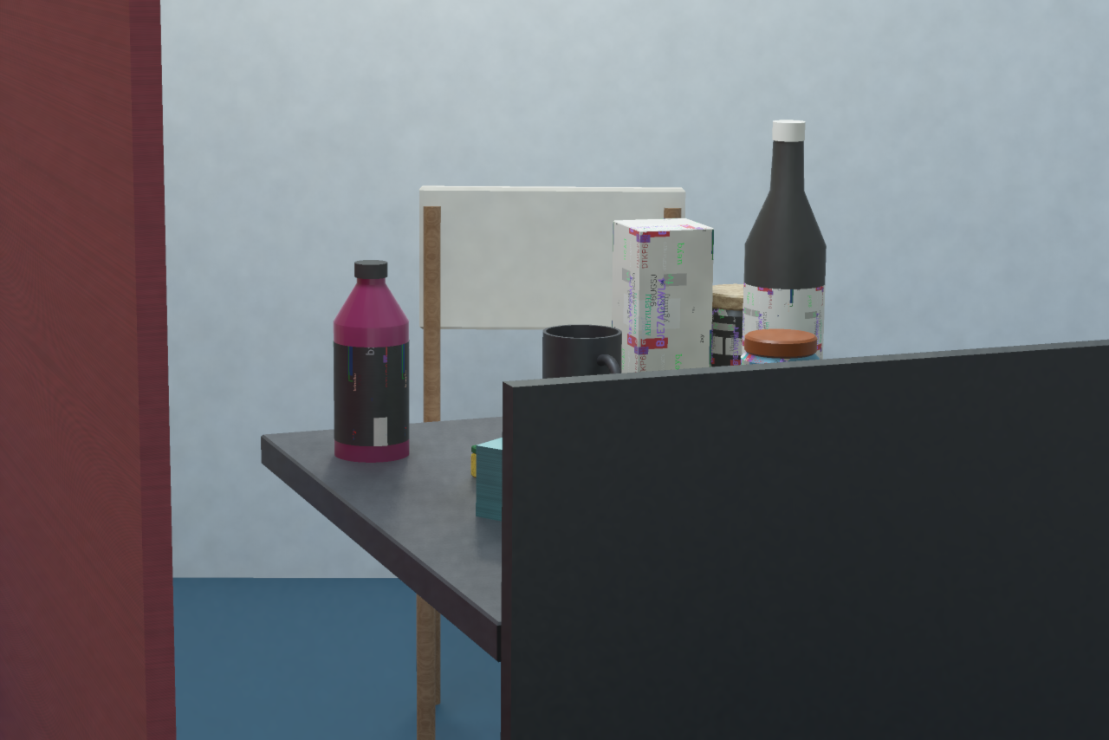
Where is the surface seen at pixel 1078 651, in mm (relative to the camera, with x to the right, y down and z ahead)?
(398, 214, 1843)

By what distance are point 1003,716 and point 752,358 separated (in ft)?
1.300

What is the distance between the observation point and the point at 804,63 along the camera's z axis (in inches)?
178.12

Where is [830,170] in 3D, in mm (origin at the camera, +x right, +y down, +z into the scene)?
(519, -376, 4564)

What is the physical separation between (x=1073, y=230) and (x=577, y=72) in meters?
0.987

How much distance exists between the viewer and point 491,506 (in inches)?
78.60

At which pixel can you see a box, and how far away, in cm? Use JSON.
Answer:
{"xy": [663, 293], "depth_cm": 228.4}

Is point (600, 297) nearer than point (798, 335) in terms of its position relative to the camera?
No

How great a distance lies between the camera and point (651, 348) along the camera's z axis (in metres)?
2.291

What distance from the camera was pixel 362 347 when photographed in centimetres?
217.1

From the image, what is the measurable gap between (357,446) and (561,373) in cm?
19.8

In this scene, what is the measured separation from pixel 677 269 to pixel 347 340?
1.076 feet

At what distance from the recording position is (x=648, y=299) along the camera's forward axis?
2281 millimetres

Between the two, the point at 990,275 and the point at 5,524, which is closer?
the point at 5,524

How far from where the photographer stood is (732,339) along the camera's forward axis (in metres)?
2.350

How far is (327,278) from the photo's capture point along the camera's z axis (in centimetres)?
457.9

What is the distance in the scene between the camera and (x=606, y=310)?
12.667 feet

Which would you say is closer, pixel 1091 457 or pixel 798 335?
pixel 1091 457
